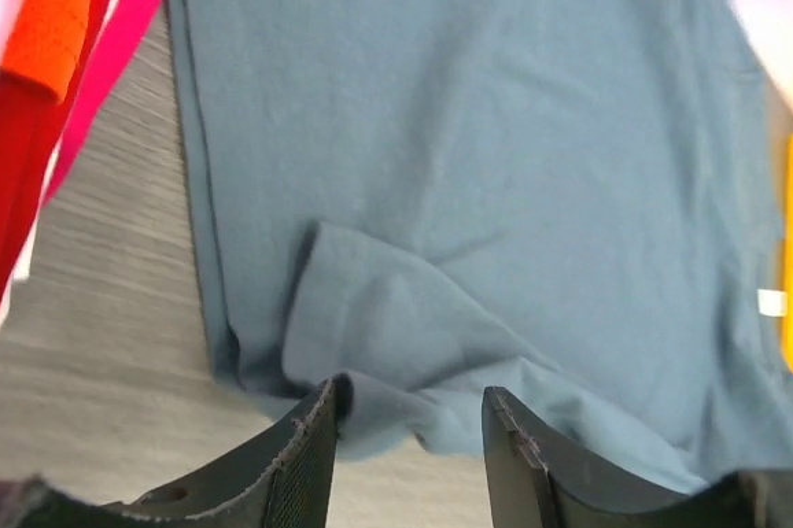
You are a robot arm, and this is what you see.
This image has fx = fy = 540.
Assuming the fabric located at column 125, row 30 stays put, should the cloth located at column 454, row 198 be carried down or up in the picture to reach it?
up
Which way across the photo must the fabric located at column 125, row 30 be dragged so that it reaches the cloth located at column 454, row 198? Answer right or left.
right
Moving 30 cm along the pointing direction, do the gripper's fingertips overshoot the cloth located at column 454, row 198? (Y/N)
Y
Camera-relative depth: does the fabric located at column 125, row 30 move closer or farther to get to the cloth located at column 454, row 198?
farther
